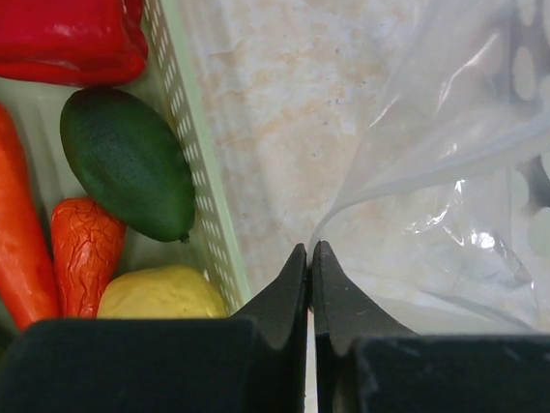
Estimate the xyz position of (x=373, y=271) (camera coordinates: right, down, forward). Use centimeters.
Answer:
(8.0, 5.2, 33.2)

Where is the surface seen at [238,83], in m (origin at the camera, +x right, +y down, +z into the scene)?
(-0.025, -0.087, 0.296)

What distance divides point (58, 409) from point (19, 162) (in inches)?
9.55

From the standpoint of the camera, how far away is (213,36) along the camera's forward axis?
290 millimetres

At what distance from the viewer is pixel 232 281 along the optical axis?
0.752ft

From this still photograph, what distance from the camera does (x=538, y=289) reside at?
0.37 m

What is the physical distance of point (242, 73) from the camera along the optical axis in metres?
0.30

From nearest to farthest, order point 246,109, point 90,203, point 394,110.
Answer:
point 90,203, point 246,109, point 394,110

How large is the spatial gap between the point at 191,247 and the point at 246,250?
3.8 cm

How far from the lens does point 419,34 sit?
332 millimetres

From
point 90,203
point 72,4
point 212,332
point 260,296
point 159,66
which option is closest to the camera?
point 212,332

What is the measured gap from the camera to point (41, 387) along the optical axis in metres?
0.03

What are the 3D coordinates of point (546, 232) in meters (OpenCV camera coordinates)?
(0.254, 0.025, 0.368)

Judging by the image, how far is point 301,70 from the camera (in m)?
0.31

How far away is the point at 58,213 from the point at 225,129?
116 mm

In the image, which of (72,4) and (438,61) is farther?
(438,61)

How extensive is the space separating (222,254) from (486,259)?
0.25 meters

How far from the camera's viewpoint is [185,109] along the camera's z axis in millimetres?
221

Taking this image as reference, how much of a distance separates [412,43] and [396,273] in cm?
19.0

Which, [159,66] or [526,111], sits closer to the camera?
[159,66]

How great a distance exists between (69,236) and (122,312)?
54mm

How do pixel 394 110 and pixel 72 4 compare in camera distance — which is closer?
pixel 72 4

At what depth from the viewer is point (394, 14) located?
1.066 ft
